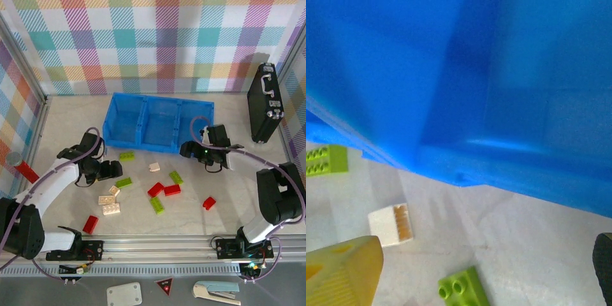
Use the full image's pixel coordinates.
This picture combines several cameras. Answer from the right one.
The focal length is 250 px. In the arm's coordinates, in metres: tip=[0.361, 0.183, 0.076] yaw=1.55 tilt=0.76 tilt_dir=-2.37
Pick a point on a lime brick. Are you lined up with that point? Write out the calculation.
Lime brick: pixel (462, 290)
Going straight down, the gripper lands at: (548, 218)
Gap right in the image ≈ -0.055 m
Gap up in the image ≈ -0.051 m
Image right, in the arm's axes = (cos(yaw), sin(yaw)) = (cos(1.55), sin(1.55)) = (0.021, 1.000)
Image up, in the arm's axes = (-sin(yaw), cos(yaw)) = (-1.000, 0.021)
Move = gap right · image right + gap up · image up = -0.055 · (0.021, 1.000) + (-0.051) · (-1.000, 0.021) = (0.050, -0.056) m
New position = tip + move = (0.361, 0.183) + (0.050, -0.056) = (0.411, 0.127) m
Distance to move = √(0.050² + (-0.056)²) = 0.075 m
Lined up (within 0.02 m)? 0.075 ≥ 0.02, so no
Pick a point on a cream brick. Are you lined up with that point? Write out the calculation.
Cream brick: pixel (391, 224)
Going straight down, the gripper lands at: (548, 218)
Gap right in the image ≈ -0.128 m
Gap up in the image ≈ -0.017 m
Image right, in the arm's axes = (cos(yaw), sin(yaw)) = (cos(1.55), sin(1.55)) = (0.021, 1.000)
Image up, in the arm's axes = (-sin(yaw), cos(yaw)) = (-1.000, 0.021)
Move = gap right · image right + gap up · image up = -0.128 · (0.021, 1.000) + (-0.017) · (-1.000, 0.021) = (0.014, -0.128) m
New position = tip + move = (0.361, 0.183) + (0.014, -0.128) = (0.375, 0.055) m
Distance to move = √(0.014² + (-0.128)²) = 0.129 m
Lined up (within 0.02 m)? 0.129 ≥ 0.02, so no
